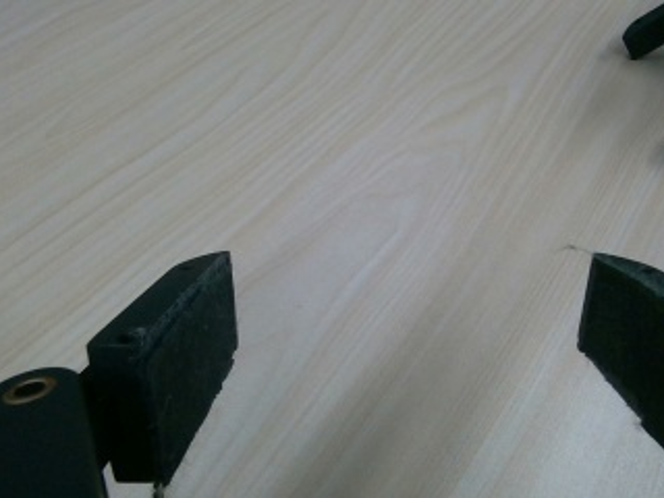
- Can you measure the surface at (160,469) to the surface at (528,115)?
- Around 0.262 meters.
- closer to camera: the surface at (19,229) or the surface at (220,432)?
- The surface at (220,432).
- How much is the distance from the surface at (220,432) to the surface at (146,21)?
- Around 0.282 meters.
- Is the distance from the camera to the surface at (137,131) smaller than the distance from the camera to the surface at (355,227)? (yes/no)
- No.
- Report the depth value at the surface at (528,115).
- Around 0.258 meters.
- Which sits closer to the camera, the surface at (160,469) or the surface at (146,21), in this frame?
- The surface at (160,469).
